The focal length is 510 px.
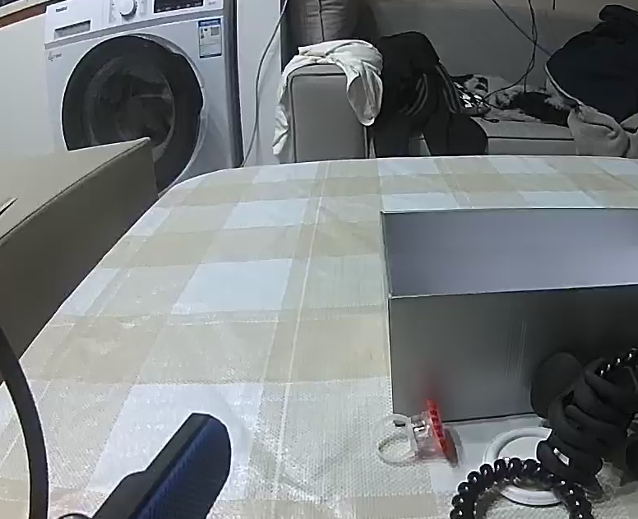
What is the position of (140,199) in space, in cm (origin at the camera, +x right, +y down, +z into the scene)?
(-24.2, -7.9, 64.4)

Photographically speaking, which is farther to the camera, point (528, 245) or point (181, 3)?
point (181, 3)

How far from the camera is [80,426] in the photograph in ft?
0.741

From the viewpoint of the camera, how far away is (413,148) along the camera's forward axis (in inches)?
47.28

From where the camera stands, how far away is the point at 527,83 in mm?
1531

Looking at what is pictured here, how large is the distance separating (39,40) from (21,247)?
135.0 cm

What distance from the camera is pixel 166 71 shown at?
4.210 feet

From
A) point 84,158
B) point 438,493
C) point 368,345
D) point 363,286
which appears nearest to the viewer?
point 438,493

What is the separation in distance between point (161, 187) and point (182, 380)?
1.233m

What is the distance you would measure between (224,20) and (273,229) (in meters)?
1.074

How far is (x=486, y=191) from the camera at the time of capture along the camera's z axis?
50.2 centimetres

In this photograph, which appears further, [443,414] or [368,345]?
[368,345]

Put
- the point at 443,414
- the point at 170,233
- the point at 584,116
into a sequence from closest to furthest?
1. the point at 443,414
2. the point at 170,233
3. the point at 584,116

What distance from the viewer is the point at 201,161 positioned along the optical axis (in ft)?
4.669

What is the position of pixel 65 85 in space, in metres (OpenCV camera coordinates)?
(-0.785, -0.505, 1.317)

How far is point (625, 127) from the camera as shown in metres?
1.121

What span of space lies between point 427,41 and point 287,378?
4.625 ft

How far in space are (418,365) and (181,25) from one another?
53.12 inches

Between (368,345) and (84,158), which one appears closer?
(368,345)

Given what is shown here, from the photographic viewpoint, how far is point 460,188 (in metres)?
0.513

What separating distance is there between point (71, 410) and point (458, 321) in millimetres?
201

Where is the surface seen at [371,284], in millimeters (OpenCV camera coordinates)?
(35, 17, 335)

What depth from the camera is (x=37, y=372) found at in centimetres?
27.0
